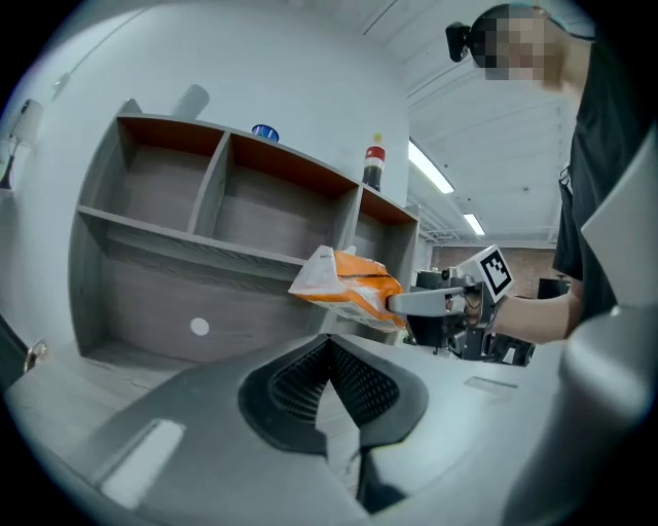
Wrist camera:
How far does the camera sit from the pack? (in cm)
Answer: About 14.9 cm.
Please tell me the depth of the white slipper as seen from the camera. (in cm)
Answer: There isn't a white slipper in this view.
